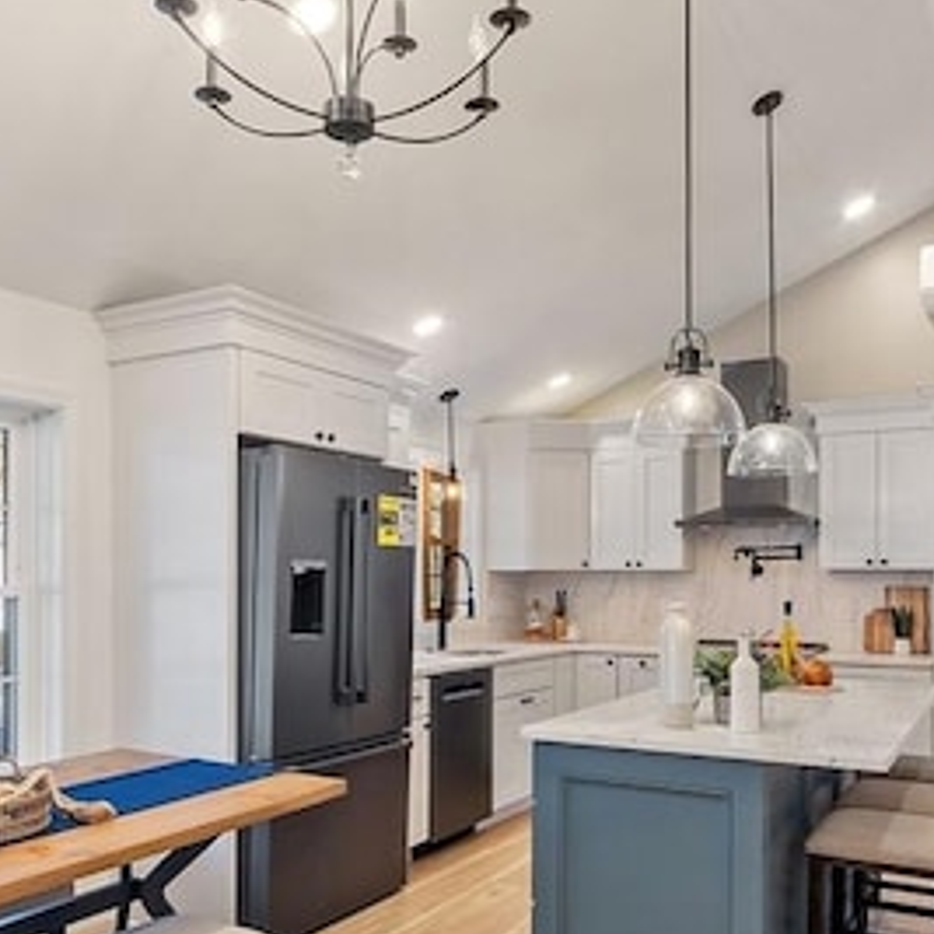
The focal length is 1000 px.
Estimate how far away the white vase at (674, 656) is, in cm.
295.5
